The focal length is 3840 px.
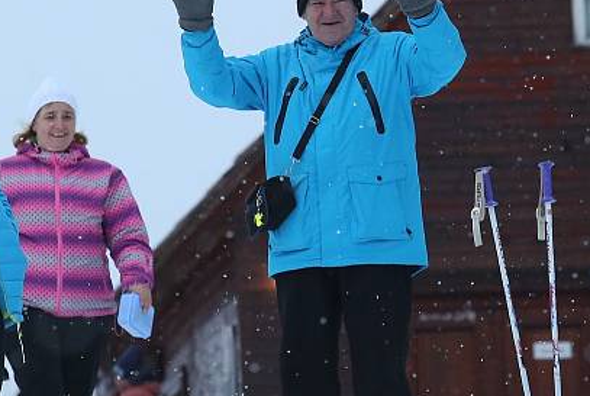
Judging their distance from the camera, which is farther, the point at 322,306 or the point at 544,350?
the point at 544,350

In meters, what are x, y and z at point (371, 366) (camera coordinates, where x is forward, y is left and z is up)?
(11.78, -0.24, -0.52)

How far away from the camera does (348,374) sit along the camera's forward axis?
31109mm

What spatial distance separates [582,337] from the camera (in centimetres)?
3226

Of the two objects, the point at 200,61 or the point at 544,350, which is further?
the point at 544,350

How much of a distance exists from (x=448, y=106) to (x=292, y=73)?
67.1 ft

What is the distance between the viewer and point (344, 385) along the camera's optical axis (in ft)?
103

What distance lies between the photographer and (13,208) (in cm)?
1539

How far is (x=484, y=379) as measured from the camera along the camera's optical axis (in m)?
32.1

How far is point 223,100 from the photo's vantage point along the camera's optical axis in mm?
12316

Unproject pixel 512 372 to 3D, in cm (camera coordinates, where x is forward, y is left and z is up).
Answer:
(3224, -183, -146)

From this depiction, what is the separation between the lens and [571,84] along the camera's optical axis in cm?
3303

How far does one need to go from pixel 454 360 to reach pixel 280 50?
1976 cm

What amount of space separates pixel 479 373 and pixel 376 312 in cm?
2048

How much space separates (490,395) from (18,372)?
17491 mm

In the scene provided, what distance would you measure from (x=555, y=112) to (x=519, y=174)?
752mm

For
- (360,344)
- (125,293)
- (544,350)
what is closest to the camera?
(360,344)

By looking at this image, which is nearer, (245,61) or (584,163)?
(245,61)

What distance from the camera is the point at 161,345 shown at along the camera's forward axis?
143 feet

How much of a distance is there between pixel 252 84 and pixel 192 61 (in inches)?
12.7

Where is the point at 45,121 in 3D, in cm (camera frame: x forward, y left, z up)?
(1550, 100, 31)

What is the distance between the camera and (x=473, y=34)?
107ft

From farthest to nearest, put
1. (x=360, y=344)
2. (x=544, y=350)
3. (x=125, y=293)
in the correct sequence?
1. (x=544, y=350)
2. (x=125, y=293)
3. (x=360, y=344)
